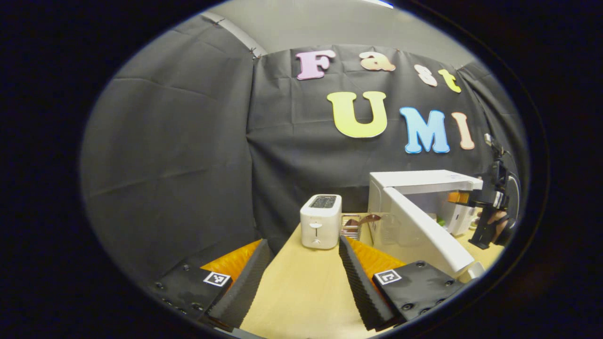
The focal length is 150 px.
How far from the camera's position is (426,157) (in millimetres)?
686

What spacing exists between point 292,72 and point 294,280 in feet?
4.050

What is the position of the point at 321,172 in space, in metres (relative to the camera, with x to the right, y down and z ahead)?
(0.100, 0.000, 0.798)

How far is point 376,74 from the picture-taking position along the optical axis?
0.705 m

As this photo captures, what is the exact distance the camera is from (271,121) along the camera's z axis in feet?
2.708

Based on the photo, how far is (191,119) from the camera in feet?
1.566

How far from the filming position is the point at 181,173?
1.453 ft

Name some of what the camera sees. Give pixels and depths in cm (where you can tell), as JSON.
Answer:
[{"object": "toaster", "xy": [321, 221], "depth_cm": 45.8}, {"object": "door", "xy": [426, 233]}]

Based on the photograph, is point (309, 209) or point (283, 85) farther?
point (283, 85)

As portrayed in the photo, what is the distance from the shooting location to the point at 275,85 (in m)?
0.837

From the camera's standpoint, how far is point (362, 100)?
2.439 feet

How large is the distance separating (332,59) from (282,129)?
2.343 feet

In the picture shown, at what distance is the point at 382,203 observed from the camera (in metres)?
0.408

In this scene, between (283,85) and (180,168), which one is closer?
(180,168)

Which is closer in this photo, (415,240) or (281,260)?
(415,240)

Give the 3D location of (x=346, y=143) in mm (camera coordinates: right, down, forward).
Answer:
(234, -170, 761)

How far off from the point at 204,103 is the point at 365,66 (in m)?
1.030

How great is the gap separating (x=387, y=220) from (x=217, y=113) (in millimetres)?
853
